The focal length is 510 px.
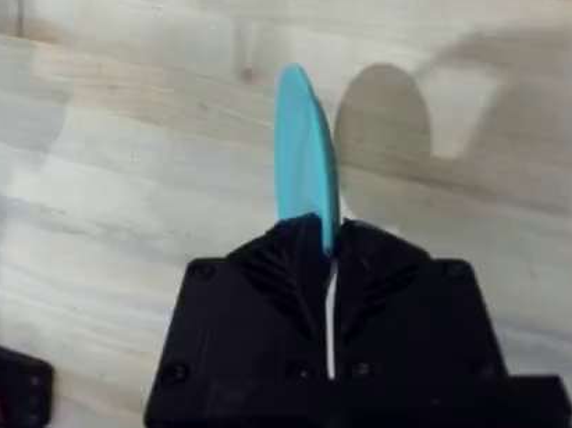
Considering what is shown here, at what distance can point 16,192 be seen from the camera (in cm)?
46.6

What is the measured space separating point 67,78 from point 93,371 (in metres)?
0.26

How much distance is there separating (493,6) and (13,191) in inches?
16.50

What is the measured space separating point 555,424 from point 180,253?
36.1 cm

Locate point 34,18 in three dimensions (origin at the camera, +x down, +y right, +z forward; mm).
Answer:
(-158, -202, 420)

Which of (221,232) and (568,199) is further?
(221,232)

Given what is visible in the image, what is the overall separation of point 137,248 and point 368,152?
0.701 feet

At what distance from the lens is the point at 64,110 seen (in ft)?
1.42

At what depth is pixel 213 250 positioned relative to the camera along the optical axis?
42.3 centimetres

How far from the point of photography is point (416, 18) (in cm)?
33.5

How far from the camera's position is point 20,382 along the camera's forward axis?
1.630 feet

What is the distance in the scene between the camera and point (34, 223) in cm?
46.8

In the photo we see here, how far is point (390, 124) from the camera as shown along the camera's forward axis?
0.36m

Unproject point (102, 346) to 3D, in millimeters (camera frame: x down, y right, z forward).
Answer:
(120, -164, 478)

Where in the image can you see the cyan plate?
[301,153]

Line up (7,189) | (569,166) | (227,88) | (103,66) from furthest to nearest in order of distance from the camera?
(7,189) → (103,66) → (227,88) → (569,166)

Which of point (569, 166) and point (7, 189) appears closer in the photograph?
point (569, 166)

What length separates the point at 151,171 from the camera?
0.42 meters
